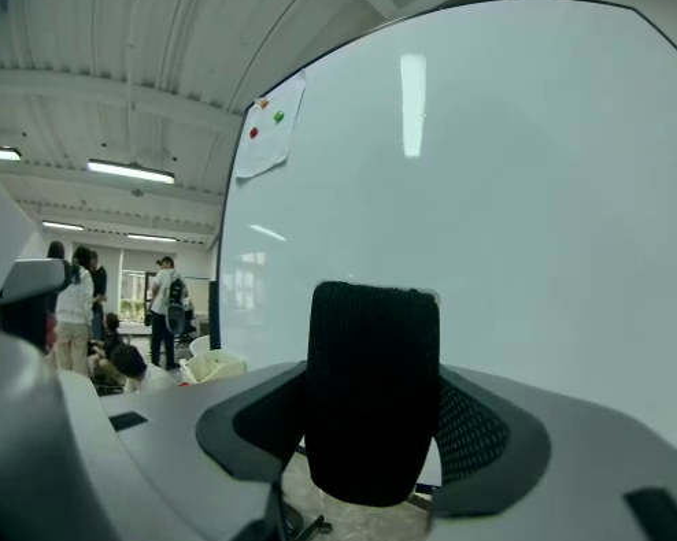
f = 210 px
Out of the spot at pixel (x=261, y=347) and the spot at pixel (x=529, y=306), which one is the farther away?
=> The spot at pixel (x=261, y=347)
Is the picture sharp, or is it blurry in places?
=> It is somewhat soft overall, with the people in the background looking blurry.
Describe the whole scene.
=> A wide-angle view shows a large, mostly blank whiteboard with a sheet of paper held up by colored magnets in one corner. Grey gripper parts and a black ribbed pad fill the foreground. On the left, several people are standing or sitting low in a bright room with a white ceiling and strip lights.
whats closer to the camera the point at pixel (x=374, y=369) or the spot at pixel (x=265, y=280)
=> The point at pixel (x=374, y=369)
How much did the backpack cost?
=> Can't tell from the photo.
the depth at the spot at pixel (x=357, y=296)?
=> 8.7 cm
